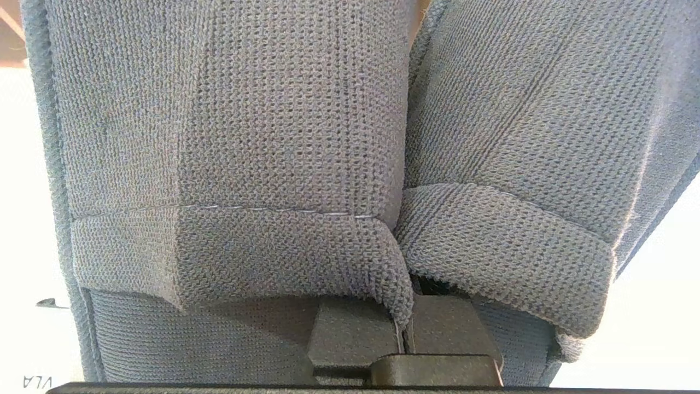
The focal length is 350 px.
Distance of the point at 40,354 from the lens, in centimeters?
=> Approx. 38.6cm
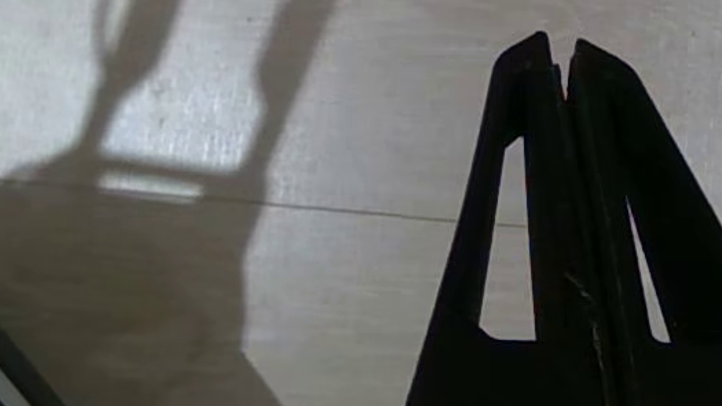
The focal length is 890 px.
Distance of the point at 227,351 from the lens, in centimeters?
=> Approx. 61.4cm
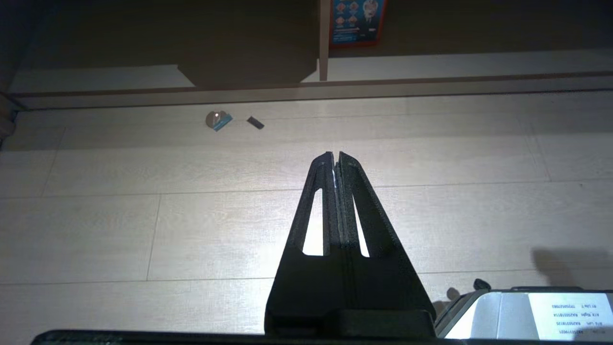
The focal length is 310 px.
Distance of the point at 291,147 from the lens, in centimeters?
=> Approx. 78.2cm
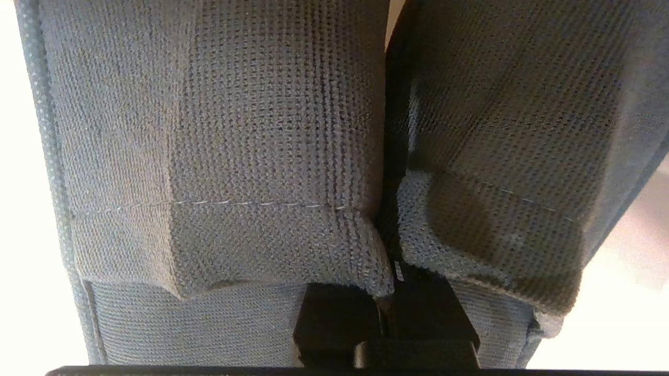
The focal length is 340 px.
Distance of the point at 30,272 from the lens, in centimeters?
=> Approx. 30.6cm
